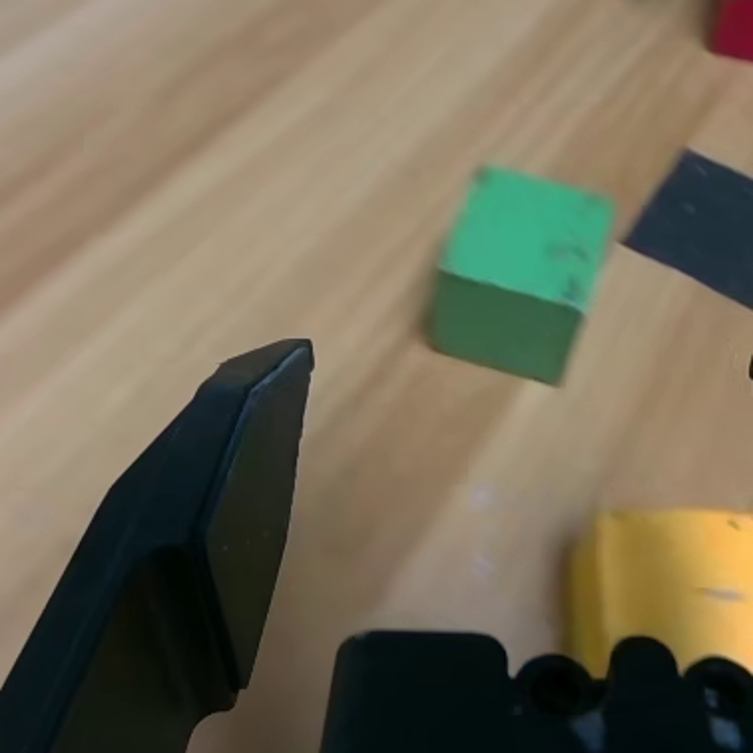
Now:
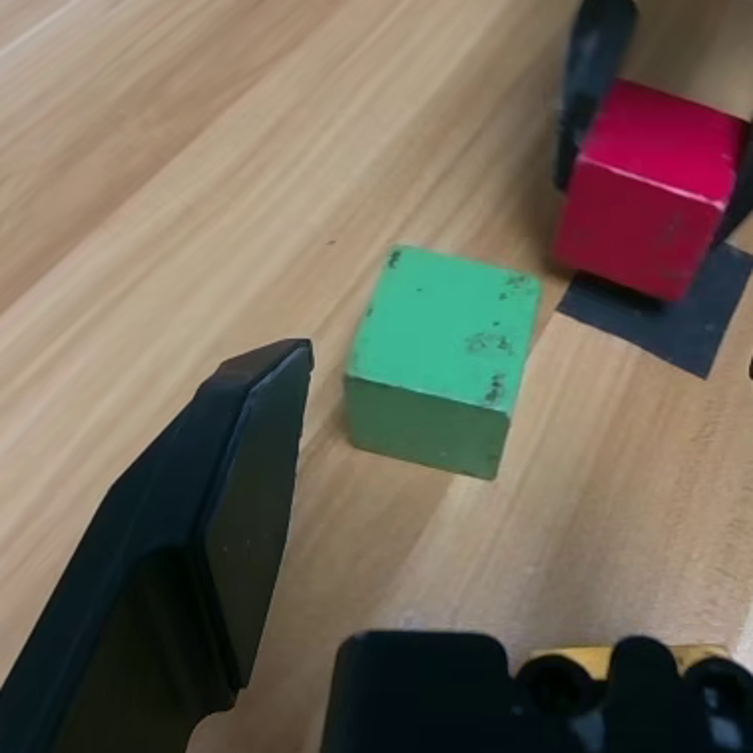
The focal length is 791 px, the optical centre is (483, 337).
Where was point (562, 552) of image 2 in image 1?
[621, 452]
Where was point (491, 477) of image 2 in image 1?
[558, 380]
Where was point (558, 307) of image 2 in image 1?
[624, 237]
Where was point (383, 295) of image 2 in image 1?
[471, 205]
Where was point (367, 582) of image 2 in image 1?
[443, 465]
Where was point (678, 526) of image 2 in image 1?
[728, 437]
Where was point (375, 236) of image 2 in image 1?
[454, 170]
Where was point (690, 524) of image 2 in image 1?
[739, 436]
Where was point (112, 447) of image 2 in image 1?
[215, 337]
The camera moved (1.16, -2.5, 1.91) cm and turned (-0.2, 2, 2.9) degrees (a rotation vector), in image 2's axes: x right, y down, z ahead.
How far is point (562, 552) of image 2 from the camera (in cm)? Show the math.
Same point in image 1: (621, 452)
Lens distortion: small
Corrected for the turn = (621, 452) rotated by (0.2, -2, -2.9) degrees = (598, 442)
Disparity in y = 442 - 552 = -110 px
Pixels from centre = 442 - 337 = 105 px
Depth = (focal length * move down - pixels from centre * move ahead) / disparity = (791 * (-2.5) - 105 * 1.91) / (-110) = (-1977.5 - 200.55) / (-110) = -2178.05 / (-110) = 19.8 cm
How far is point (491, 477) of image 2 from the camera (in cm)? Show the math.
Same point in image 1: (558, 380)
Lens distortion: small
Corrected for the turn = (558, 380) rotated by (0.2, -2, -2.9) degrees = (532, 374)
Disparity in y = 374 - 477 = -103 px
Pixels from centre = 374 - 337 = 37 px
Depth = (focal length * move down - pixels from centre * move ahead) / disparity = (791 * (-2.5) - 37 * 1.91) / (-103) = (-1977.5 - 70.67) / (-103) = -2048.17 / (-103) = 19.9 cm
